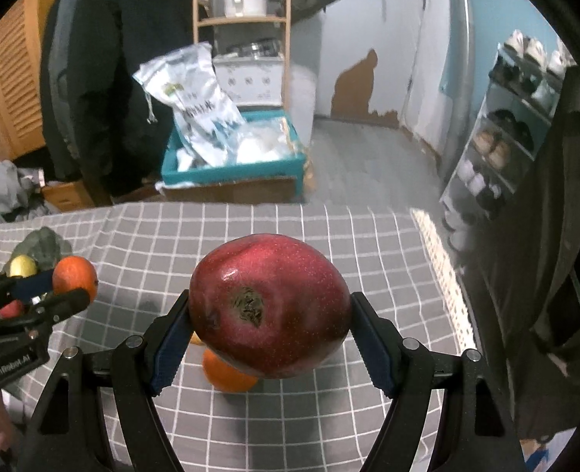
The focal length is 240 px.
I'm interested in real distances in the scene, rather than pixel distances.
As the crow flies, the point at (423,150) to the point at (430,209) is 26 inches.
Depth-wise, the point at (340,179) exceeds the point at (320,379) by 34 inches.
From where the picture was taken, the point at (423,150) is about 56 inches away.
Behind the point at (375,200), at a greater camera distance, sits the point at (336,101), by 17 inches.
Looking through the camera, the point at (433,197) is about 43 inches away.
The point at (430,209) is at a depth of 41 inches.
